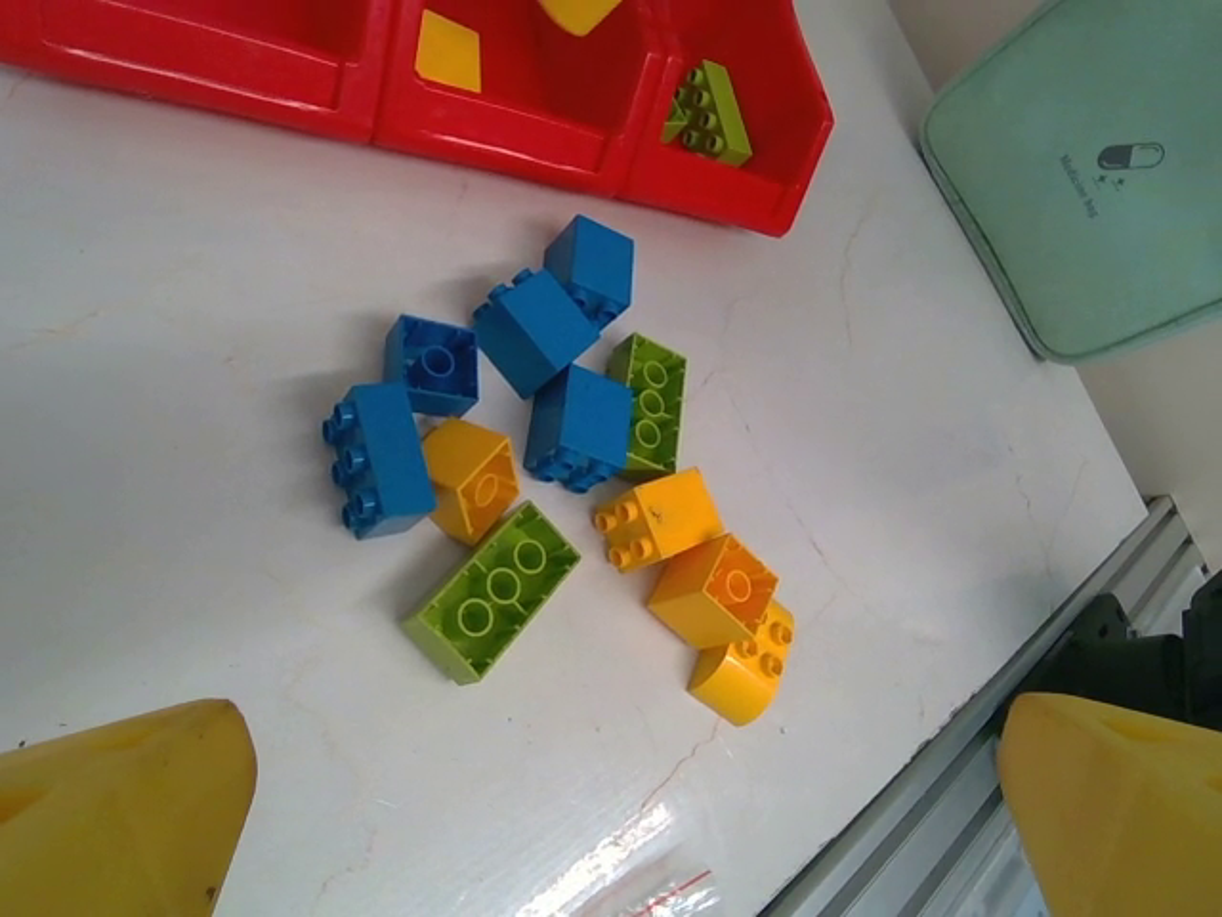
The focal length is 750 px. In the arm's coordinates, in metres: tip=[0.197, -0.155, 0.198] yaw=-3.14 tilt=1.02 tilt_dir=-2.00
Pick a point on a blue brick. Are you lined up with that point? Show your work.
Blue brick: pixel (379, 469)
Spot straight below the gripper: (298, 780)
Offset right in the image: about 0.003 m
Offset up in the image: about 0.095 m
Image right, in the arm's axes = (cos(yaw), sin(yaw)) = (cos(-3.14), sin(-3.14)) = (-1.000, -0.002)
Image up, in the arm's axes = (-sin(yaw), cos(yaw)) = (0.002, -1.000)
Move = offset right * image right + offset up * image up = 0.003 * (-1.000, -0.002) + 0.095 * (0.002, -1.000) = (-0.003, -0.095) m
New position = tip + move = (0.197, -0.155) + (-0.003, -0.095) = (0.194, -0.250) m
Distance to move = sqrt((-0.003)^2 + (-0.095)^2) = 0.095 m
Lined up (within 0.02 m)? 0.095 >= 0.02, so no
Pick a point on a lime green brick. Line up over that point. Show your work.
Lime green brick: pixel (715, 134)
Spot straight below the gripper: (298, 780)
Offset right in the image: about 0.163 m
Offset up in the image: about 0.338 m
Image right, in the arm's axes = (cos(yaw), sin(yaw)) = (cos(-3.14), sin(-3.14)) = (-1.000, -0.002)
Image up, in the arm's axes = (-sin(yaw), cos(yaw)) = (0.002, -1.000)
Move = offset right * image right + offset up * image up = 0.163 * (-1.000, -0.002) + 0.338 * (0.002, -1.000) = (-0.162, -0.338) m
New position = tip + move = (0.197, -0.155) + (-0.162, -0.338) = (0.035, -0.493) m
Distance to move = sqrt((-0.162)^2 + (-0.338)^2) = 0.375 m
Lined up before the move (within 0.02 m)? 0.375 >= 0.02, so no
